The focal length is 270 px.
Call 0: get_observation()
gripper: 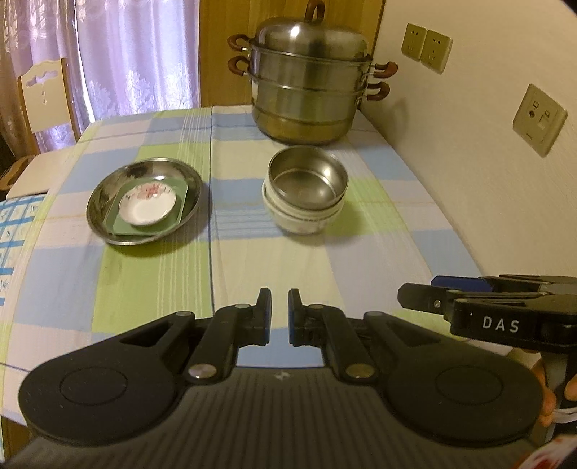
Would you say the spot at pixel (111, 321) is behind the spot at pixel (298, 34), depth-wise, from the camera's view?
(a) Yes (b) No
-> b
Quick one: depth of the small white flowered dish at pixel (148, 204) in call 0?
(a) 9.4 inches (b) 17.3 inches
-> b
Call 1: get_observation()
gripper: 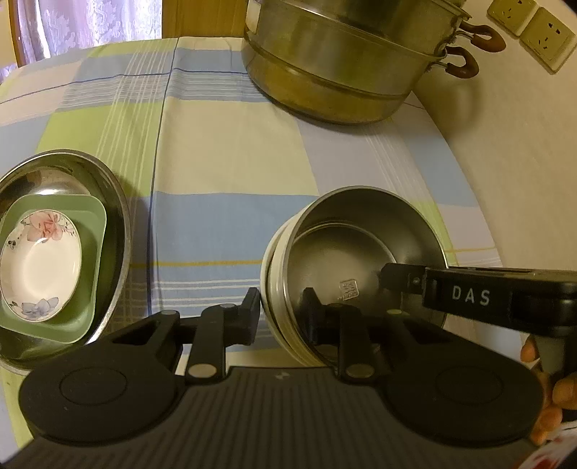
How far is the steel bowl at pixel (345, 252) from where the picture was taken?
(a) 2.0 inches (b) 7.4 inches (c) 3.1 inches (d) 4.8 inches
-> b
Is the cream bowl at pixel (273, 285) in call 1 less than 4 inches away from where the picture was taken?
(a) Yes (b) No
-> b
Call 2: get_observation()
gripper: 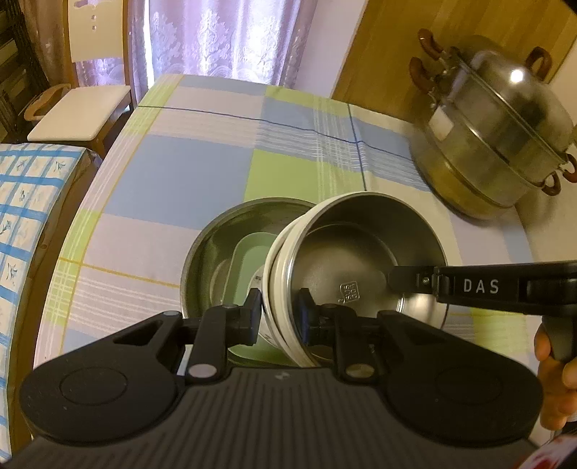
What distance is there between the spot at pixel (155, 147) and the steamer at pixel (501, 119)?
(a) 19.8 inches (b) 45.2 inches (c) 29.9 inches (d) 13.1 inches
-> a
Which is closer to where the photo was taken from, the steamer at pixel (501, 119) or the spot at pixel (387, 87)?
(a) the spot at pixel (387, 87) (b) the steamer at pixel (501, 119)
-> b
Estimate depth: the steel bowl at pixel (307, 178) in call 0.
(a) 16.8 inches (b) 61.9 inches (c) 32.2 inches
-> a
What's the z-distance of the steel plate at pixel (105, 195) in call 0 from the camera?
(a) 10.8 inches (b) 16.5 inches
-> b
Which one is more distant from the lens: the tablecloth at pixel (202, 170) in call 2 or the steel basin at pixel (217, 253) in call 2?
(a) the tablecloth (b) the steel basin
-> a
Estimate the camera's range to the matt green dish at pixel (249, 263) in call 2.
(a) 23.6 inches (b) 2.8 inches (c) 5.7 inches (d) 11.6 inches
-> d
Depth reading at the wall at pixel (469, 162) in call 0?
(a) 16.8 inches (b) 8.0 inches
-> a
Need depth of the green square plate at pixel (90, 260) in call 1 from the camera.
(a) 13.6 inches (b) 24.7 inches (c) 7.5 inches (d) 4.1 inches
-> c
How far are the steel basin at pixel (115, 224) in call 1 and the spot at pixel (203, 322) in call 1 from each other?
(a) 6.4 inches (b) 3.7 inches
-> a
